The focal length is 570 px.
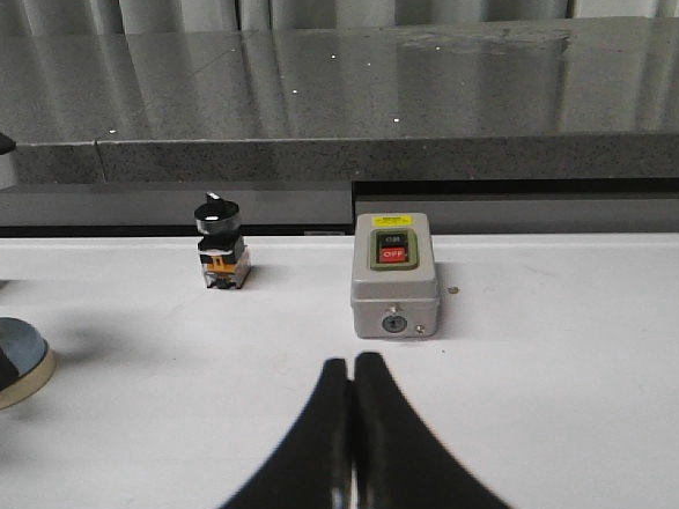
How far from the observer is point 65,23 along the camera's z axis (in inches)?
43.50

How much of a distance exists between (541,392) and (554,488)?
0.067 meters

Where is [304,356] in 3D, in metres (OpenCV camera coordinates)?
(-0.023, 0.069, 0.387)

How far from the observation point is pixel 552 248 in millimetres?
490

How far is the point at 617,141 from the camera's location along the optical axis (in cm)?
45.2

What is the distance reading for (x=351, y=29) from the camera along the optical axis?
98.9 centimetres

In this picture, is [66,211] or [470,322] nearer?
[470,322]

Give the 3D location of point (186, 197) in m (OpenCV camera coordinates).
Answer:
(-0.141, -0.053, 0.530)

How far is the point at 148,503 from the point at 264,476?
0.847ft

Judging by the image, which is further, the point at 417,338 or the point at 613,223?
the point at 613,223

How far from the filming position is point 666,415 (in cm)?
32.4

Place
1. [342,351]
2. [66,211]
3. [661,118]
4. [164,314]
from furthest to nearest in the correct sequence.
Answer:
[66,211] > [661,118] > [164,314] > [342,351]

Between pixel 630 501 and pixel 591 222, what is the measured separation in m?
0.284

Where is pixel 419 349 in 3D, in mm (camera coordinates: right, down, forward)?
(54, 64, 385)

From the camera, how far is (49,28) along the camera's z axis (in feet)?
3.609

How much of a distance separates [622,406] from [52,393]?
348 mm

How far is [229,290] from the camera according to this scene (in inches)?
18.16

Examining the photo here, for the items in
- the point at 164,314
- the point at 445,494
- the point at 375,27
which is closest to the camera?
the point at 445,494

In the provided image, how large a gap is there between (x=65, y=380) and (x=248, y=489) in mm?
357

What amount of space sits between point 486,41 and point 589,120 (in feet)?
1.316

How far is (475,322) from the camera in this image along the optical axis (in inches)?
16.04

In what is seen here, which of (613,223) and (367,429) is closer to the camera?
(367,429)

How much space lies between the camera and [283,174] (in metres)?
0.497
